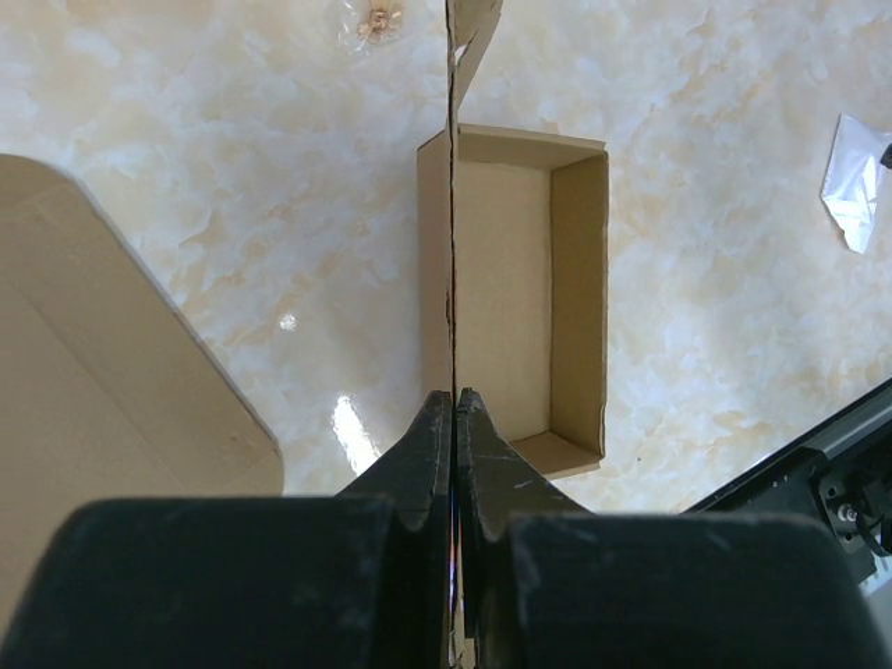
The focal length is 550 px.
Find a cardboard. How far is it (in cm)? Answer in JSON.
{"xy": [119, 407], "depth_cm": 28.7}
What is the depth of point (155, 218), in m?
0.293
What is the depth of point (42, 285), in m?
0.275
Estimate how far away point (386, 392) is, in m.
0.330
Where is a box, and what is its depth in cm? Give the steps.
Pixel: (512, 201)
Opposite edges: (420, 239), (605, 239)
Size in pixels = 605 - 420 = 185 px
True size ≈ 10.6 cm
Distance = focal length · true size / size in pixels = 550 · 10.6 / 185 = 31.5 cm
